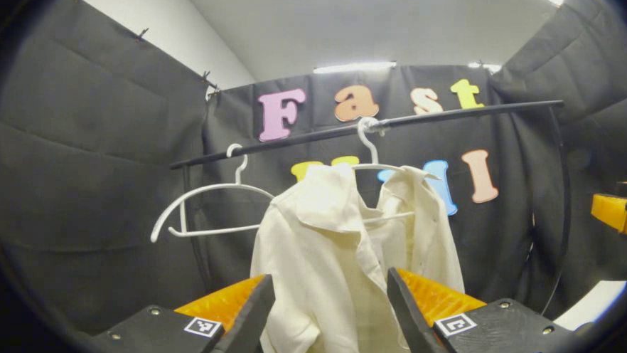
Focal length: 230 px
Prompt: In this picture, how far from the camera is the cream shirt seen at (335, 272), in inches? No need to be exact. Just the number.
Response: 11

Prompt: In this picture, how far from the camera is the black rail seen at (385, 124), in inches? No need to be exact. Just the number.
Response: 15

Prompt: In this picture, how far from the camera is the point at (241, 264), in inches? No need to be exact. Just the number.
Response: 41

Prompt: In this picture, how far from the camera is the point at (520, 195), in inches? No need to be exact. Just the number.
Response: 27

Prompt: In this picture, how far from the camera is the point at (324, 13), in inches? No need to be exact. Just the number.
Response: 75

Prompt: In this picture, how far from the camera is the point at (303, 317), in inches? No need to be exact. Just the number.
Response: 10

